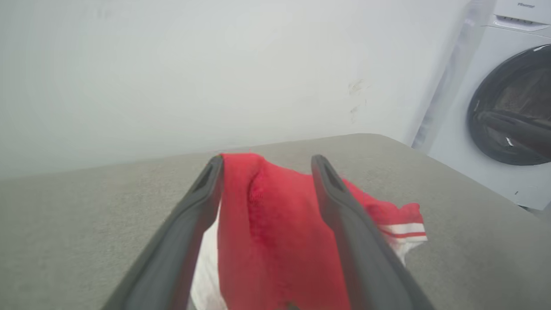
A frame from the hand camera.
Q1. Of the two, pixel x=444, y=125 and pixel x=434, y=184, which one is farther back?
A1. Pixel x=444, y=125 lies farther out.

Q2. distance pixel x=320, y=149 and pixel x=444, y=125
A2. I get 898 mm.

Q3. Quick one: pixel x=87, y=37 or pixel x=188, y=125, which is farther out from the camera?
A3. The more distant is pixel x=188, y=125.

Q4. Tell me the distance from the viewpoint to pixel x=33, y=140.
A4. About 437 mm from the camera.

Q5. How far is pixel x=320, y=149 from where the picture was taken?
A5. 510 mm from the camera.

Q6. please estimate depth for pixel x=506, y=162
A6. The depth is 897 mm.

